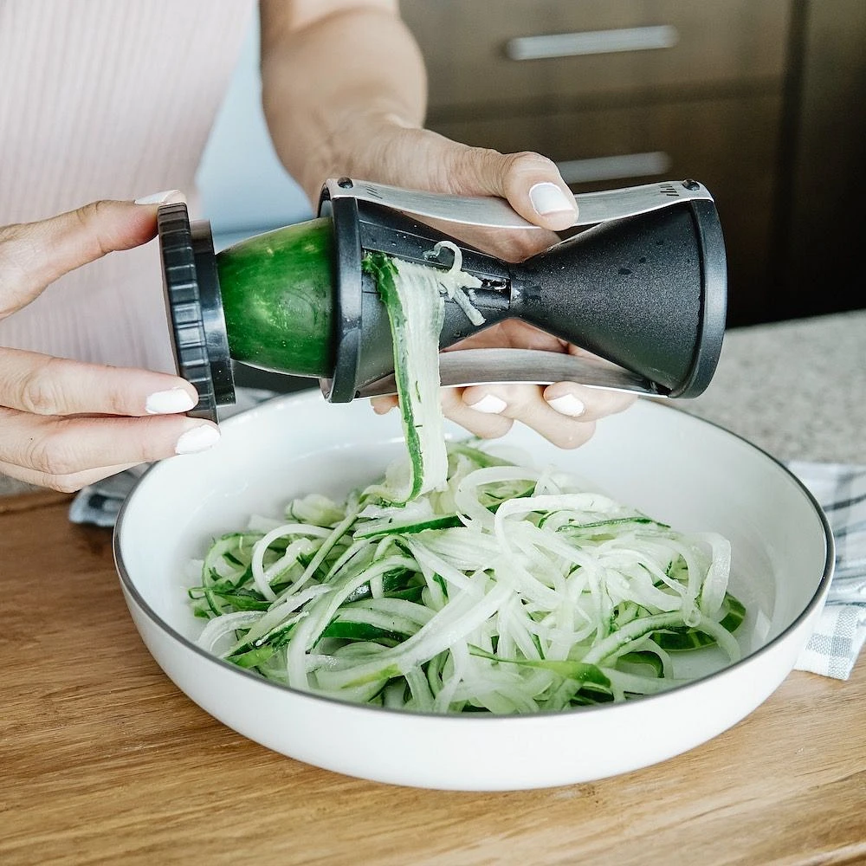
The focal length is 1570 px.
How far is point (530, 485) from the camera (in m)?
0.568
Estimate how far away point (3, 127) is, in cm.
67.5
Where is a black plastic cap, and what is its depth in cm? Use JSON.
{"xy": [195, 309], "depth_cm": 46.1}
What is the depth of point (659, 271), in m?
0.497
